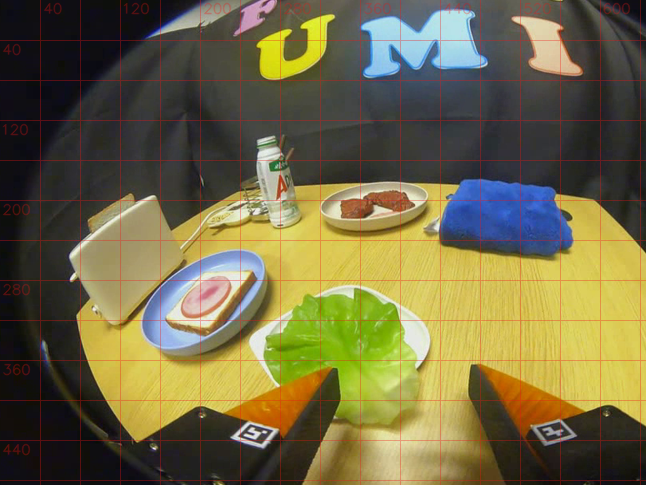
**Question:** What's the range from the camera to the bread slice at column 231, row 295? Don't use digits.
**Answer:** thirty-two centimetres

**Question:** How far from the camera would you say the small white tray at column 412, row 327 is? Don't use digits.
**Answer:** twenty-two centimetres

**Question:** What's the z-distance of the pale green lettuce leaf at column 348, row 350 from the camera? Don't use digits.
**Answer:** fifteen centimetres

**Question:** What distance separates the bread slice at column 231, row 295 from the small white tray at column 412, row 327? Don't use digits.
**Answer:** twenty-two centimetres

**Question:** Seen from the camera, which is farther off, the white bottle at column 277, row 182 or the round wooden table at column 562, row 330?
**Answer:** the white bottle

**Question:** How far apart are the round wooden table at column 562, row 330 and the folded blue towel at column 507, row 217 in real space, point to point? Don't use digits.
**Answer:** twenty centimetres

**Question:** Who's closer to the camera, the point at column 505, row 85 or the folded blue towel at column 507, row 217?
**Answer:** the folded blue towel at column 507, row 217

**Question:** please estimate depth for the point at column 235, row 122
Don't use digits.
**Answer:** ninety-one centimetres

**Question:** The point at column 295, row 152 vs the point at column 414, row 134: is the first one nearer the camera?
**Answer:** nope

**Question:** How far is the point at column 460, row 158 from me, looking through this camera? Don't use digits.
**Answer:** sixty-four centimetres

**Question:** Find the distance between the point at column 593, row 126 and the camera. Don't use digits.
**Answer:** thirty-seven centimetres

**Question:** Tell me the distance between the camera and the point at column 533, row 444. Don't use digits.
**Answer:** four centimetres

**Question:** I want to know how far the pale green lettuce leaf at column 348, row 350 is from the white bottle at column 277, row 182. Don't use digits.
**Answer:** forty-two centimetres

